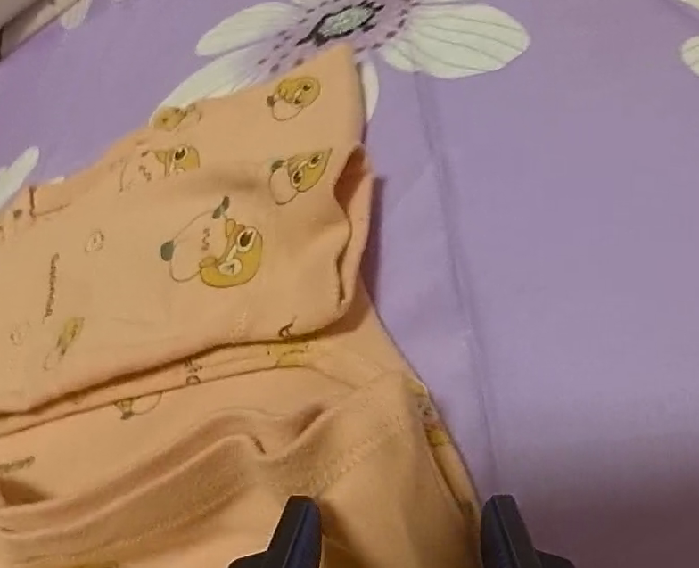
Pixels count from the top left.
* **depth of the spot at pixel (x=226, y=363) (centimetres):** 17.5
* **nearest pick (the spot at pixel (x=312, y=372), the spot at pixel (x=176, y=185)):** spot at pixel (x=312, y=372)
* **the spot at pixel (x=587, y=250) depth (from camera) (centimetres):** 16.1
* **depth at the spot at pixel (x=635, y=321) (centimetres):** 14.2
* **which farther the spot at pixel (x=37, y=433) vs the spot at pixel (x=534, y=504):** spot at pixel (x=37, y=433)
* **Euclidean the spot at pixel (x=176, y=185)–the spot at pixel (x=534, y=504) (centimetres):** 19.7
